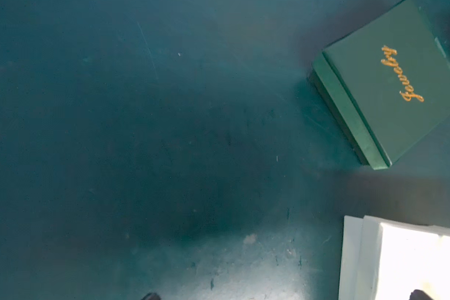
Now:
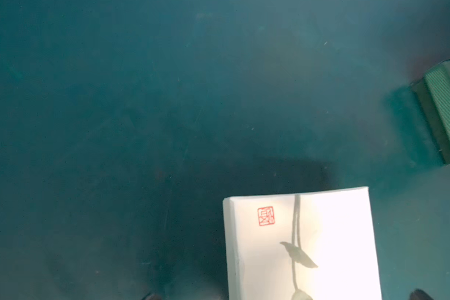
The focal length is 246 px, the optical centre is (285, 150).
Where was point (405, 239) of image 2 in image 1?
[310, 266]
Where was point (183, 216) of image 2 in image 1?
out of view
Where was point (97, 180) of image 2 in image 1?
out of view
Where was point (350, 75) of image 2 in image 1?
[217, 88]
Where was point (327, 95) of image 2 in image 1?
[187, 124]
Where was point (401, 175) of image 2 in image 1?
[300, 193]
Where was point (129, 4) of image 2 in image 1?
out of view
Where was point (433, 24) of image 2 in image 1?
out of view
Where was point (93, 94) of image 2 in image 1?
out of view
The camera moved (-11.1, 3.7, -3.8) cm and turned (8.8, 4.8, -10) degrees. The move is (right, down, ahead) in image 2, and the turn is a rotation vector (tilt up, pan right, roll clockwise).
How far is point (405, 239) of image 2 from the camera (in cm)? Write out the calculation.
Same point in image 1: (310, 266)
Lens distortion: small, but non-square pixels can throw off triangulation
Estimated depth ≈ 20.2 cm
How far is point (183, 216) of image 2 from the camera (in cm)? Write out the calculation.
Same point in image 1: out of view, so can't triangulate
Estimated depth ≈ 14.8 cm
